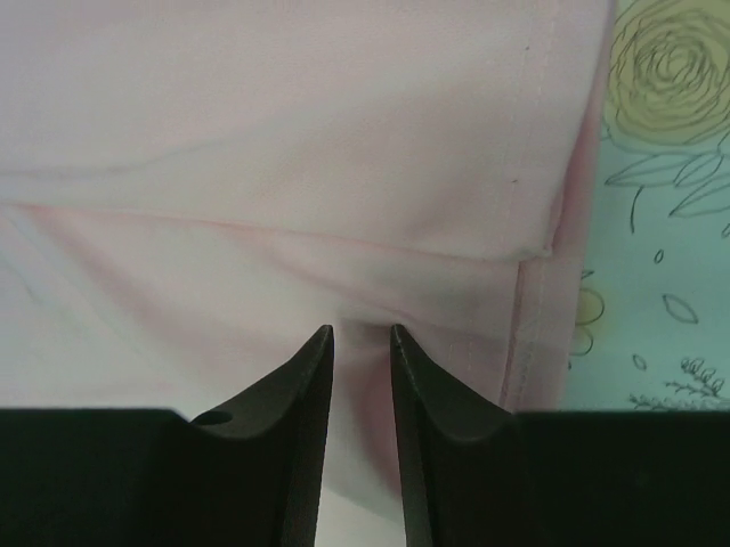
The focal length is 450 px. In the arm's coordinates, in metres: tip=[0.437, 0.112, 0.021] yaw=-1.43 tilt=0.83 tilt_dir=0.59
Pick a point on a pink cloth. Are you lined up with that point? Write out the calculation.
Pink cloth: pixel (234, 177)
Where the gripper would land if lowered straight down: (371, 330)
Error right in the picture ≈ -0.055 m
Error up in the picture ≈ 0.054 m
Picture right, in the arm's axes = (cos(yaw), sin(yaw)) = (cos(-1.43), sin(-1.43)) = (0.140, -0.990)
Picture up, in the arm's axes = (-sin(yaw), cos(yaw)) = (0.990, 0.140)
Move = error right × picture right + error up × picture up = -0.055 × (0.140, -0.990) + 0.054 × (0.990, 0.140) = (0.046, 0.062) m
New position = tip + move = (0.437, 0.112) + (0.046, 0.062) = (0.483, 0.174) m
Distance to move = √(0.046² + 0.062²) = 0.077 m
Lined up (within 0.02 m)? 0.077 ≥ 0.02, so no
